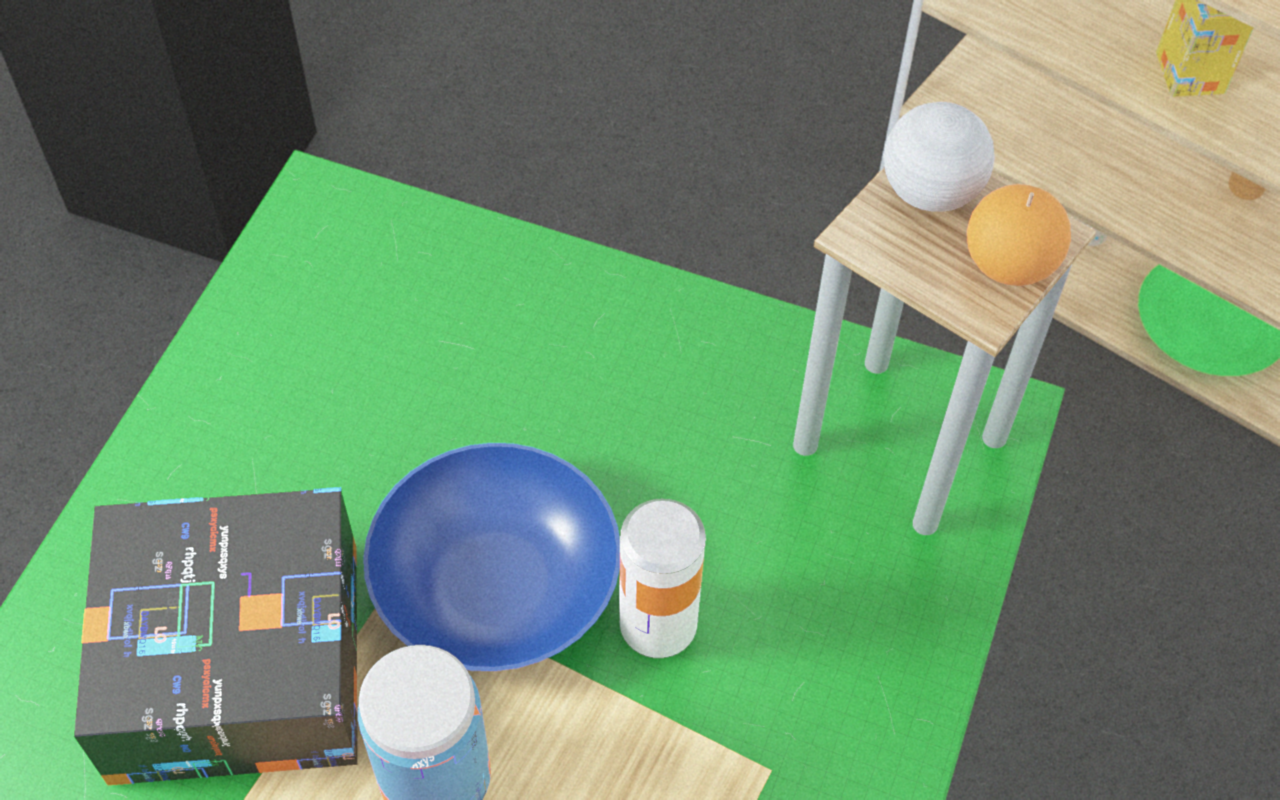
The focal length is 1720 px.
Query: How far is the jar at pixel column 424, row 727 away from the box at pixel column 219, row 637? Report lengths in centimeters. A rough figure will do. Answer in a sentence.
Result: Going straight from the jar at pixel column 424, row 727 to the box at pixel column 219, row 637 covers 17 cm.
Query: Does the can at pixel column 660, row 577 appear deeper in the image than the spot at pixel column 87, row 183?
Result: No
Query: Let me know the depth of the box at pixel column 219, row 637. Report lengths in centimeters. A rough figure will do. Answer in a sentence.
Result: Looking through the camera, the box at pixel column 219, row 637 is about 108 cm away.
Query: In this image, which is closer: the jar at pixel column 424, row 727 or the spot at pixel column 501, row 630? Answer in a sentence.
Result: From the camera's viewpoint, the closer of the jar at pixel column 424, row 727 and the spot at pixel column 501, row 630 is the jar at pixel column 424, row 727.
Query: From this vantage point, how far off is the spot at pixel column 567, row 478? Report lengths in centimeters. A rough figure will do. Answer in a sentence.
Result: In camera coordinates, the spot at pixel column 567, row 478 has a depth of 121 cm.
